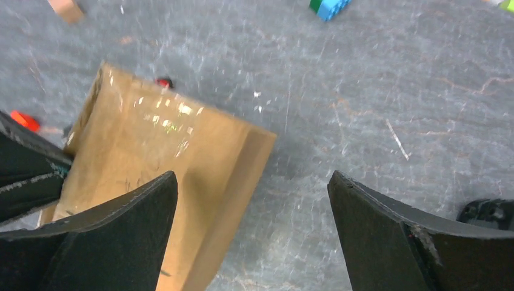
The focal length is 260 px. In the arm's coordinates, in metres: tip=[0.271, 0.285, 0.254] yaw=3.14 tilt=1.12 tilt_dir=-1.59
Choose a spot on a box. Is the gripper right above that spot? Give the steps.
Box: at (145, 133)
Going straight down, the gripper lands at: (250, 195)
Gap right in the picture ≈ -0.068 m
Gap up in the picture ≈ 0.029 m
Picture right, in the arm's axes = (cos(yaw), sin(yaw)) = (cos(3.14), sin(3.14)) = (-1.000, 0.002)
Picture up, in the arm's axes = (-sin(yaw), cos(yaw)) = (-0.002, -1.000)
Move = gap right * picture right + gap up * picture up = -0.068 * (-1.000, 0.002) + 0.029 * (-0.002, -1.000) = (0.068, -0.029) m
Target = tip + move = (0.271, 0.285) + (0.068, -0.029) = (0.339, 0.256) m
Length of the move = sqrt(0.068^2 + (-0.029)^2) = 0.074 m
Lined up (within 0.02 m)? 0.074 >= 0.02, so no
